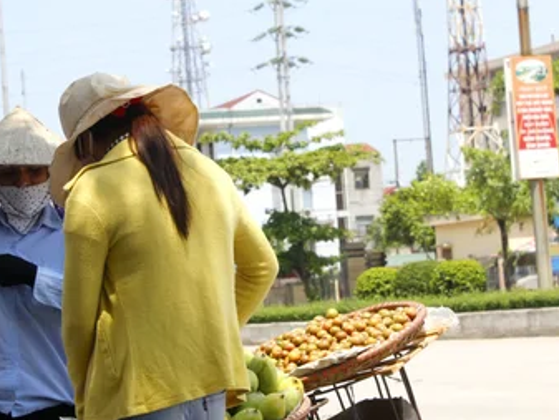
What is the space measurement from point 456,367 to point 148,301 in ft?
47.5

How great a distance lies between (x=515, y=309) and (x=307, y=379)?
19.8 metres

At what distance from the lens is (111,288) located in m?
3.50

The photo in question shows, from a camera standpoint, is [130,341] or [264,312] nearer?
[130,341]

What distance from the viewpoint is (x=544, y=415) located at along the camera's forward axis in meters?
11.6

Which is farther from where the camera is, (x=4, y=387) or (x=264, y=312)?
(x=264, y=312)

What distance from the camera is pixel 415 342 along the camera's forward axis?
5245 millimetres

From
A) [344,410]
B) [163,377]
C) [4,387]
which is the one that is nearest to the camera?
[163,377]

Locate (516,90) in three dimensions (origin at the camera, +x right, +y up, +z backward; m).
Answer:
(3.91, 1.97, -24.88)

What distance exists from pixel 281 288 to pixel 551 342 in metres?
23.1

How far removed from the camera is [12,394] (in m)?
4.46

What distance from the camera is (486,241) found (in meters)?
76.2

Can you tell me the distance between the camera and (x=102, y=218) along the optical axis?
3444 millimetres

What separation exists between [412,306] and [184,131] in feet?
6.23

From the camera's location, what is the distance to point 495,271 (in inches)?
1755

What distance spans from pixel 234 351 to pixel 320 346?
1828mm

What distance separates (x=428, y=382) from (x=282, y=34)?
49.1 metres

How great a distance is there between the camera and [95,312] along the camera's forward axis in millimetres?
3482

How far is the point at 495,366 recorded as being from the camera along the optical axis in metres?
17.4

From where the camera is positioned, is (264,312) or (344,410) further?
(264,312)

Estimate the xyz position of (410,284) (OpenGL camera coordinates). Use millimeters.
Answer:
(2661, -1518, -30453)

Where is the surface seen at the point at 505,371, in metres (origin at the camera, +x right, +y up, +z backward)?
(2.48, -1.77, -16.48)

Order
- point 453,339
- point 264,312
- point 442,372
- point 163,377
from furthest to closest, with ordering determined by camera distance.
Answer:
1. point 264,312
2. point 453,339
3. point 442,372
4. point 163,377
